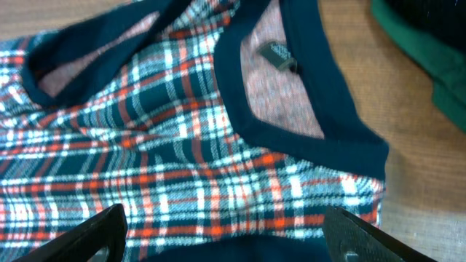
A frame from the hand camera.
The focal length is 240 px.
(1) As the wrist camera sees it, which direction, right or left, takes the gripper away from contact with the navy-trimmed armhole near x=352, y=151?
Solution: left
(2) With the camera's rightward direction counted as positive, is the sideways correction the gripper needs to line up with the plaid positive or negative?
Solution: negative
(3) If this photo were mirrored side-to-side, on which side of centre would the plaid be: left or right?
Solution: right
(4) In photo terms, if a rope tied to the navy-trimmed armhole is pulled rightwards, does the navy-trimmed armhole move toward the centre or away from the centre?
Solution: away from the centre
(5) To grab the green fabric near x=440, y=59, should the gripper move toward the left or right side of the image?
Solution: right
